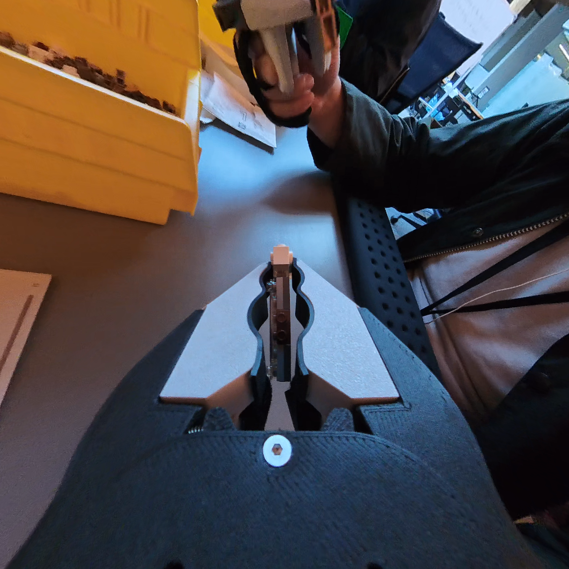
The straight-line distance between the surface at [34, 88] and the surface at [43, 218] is 9 centimetres.
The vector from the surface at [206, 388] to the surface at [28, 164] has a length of 18 centimetres.
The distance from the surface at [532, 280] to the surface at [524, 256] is 3 centimetres.
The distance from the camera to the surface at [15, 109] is 12 centimetres.
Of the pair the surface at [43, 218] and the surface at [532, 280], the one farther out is the surface at [532, 280].
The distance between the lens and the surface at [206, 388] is 7 centimetres.
